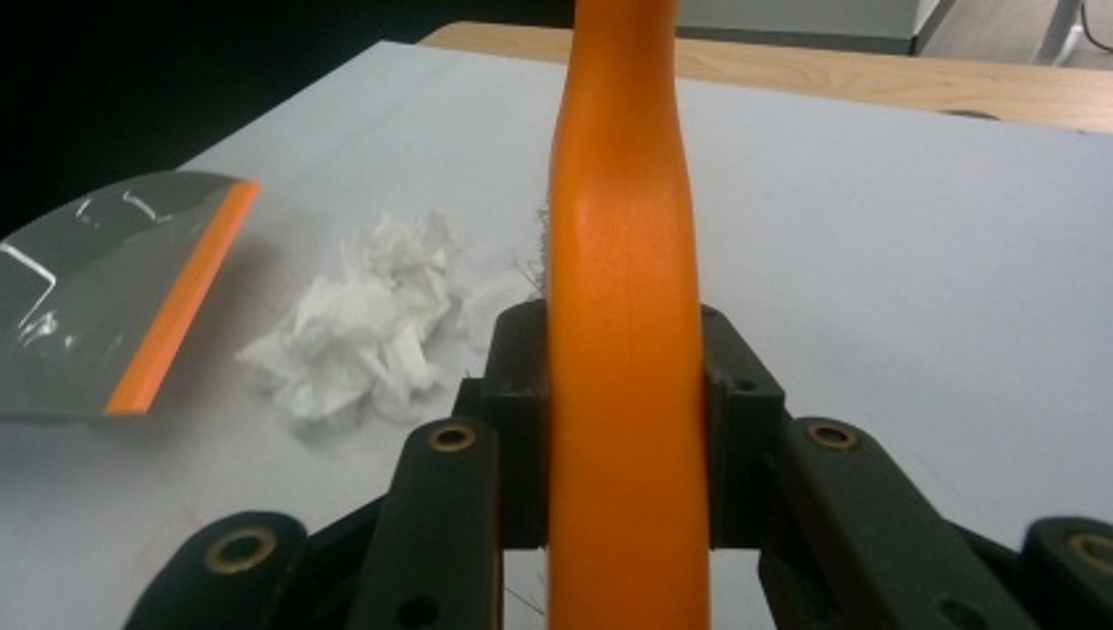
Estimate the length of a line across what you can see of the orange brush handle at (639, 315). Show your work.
Real size ≈ 2.2 cm
Endpoints: (552, 315), (699, 315)
Apparent size = 699 - 552 = 147 px
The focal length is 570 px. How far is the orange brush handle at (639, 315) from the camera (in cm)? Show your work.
Distance = focal length · real size / apparent size = 570 · 2.2 / 147 = 8.5 cm
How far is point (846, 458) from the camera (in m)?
0.067
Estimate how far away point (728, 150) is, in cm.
33.4
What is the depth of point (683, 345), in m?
0.083
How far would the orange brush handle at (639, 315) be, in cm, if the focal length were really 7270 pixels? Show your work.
Distance = focal length · real size / apparent size = 7270 · 2.2 / 147 = 108.8 cm
